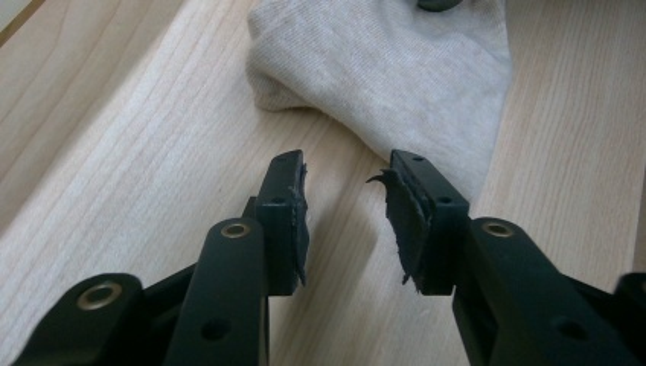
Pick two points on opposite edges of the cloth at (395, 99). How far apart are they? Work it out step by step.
Real size ≈ 9.5 cm
Edges: (255, 99), (503, 99)
Size in the image = 503 − 255 = 248 px
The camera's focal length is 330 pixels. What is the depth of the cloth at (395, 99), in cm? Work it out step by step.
Distance from the camera = focal length × real size / size in the image = 330 × 9.5 / 248 = 12.6 cm
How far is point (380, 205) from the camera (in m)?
0.12
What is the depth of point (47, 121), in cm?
11.1
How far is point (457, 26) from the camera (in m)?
0.14
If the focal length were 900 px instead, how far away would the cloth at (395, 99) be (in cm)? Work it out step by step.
Distance from the camera = focal length × real size / size in the image = 900 × 9.5 / 248 = 34.5 cm
